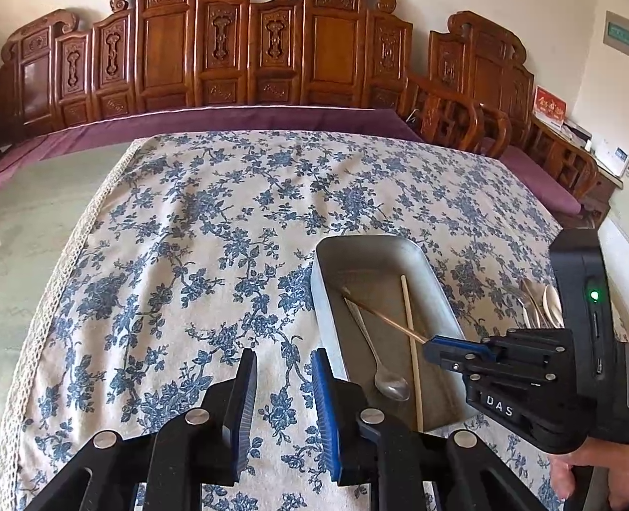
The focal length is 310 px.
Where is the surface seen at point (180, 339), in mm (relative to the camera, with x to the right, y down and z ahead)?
(-130, 81, 271)

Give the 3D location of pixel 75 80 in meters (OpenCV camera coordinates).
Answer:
(-1.042, -0.839, 0.906)

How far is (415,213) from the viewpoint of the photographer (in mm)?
482

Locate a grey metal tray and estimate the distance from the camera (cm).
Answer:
[322,292], 27.7 cm

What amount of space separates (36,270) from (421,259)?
50.4cm

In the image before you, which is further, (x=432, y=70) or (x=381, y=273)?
(x=432, y=70)

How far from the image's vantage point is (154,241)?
1.174ft

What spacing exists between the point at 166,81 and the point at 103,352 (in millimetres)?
1224

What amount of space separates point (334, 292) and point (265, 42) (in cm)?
117.7

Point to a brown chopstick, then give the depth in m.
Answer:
(386, 319), 0.319 m

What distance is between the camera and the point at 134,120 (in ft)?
3.268

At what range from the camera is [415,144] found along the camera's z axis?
0.713 meters

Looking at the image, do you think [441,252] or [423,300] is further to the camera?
[441,252]

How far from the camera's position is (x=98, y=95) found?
38.56 inches

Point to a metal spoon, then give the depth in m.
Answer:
[391, 386], 0.251 m

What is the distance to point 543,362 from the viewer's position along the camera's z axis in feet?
0.517

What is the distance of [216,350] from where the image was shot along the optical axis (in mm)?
269

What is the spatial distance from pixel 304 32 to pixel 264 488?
55.07 inches

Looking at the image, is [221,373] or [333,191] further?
[333,191]

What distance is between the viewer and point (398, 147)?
0.679 meters
